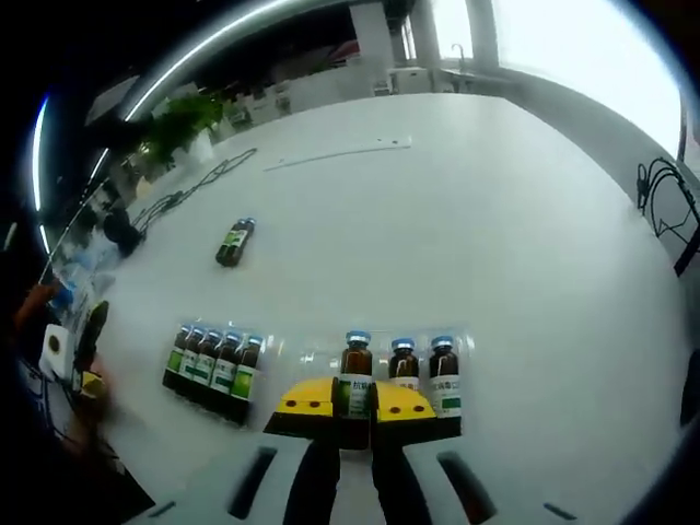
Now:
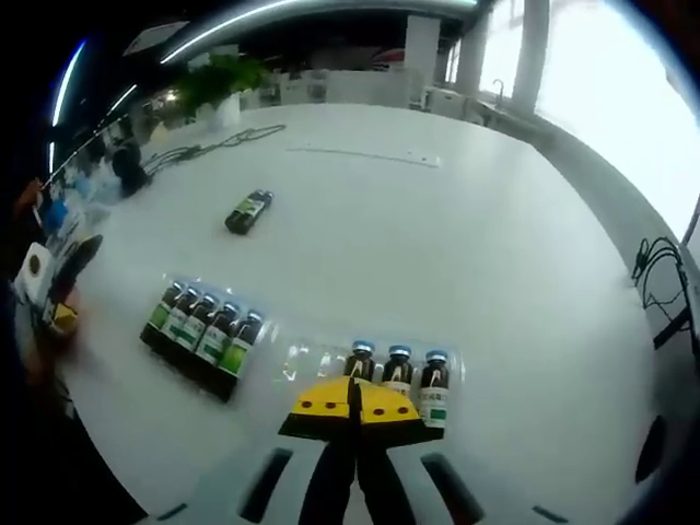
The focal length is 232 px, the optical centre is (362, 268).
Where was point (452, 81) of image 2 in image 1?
[413, 57]
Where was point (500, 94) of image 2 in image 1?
[461, 57]
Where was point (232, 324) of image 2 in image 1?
[236, 352]
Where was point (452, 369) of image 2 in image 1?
[460, 352]
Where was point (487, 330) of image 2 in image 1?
[490, 302]
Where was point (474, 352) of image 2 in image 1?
[479, 329]
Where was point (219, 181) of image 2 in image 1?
[205, 219]
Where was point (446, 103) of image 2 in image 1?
[413, 80]
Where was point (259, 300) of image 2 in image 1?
[259, 324]
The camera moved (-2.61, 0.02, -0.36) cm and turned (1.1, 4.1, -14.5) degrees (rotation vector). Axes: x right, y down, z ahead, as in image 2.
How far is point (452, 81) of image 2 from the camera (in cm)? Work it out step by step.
In image 1: (413, 57)
Lens distortion: too large to triangulate
Estimated depth ≈ 301.1 cm
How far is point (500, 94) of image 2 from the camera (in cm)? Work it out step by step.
In image 1: (461, 57)
Lens distortion: too large to triangulate
Estimated depth ≈ 151.4 cm
